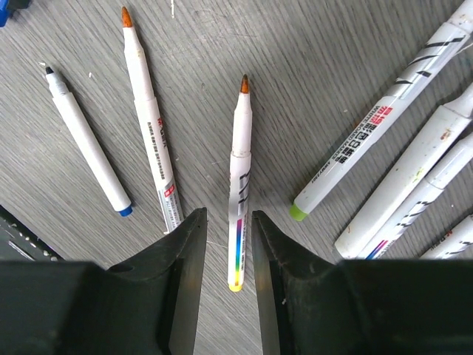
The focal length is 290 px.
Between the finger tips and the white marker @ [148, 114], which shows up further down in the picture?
the finger tips

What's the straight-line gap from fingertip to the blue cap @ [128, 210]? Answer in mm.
61 millimeters

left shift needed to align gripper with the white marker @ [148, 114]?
yes

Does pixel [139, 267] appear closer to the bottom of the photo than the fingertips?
yes

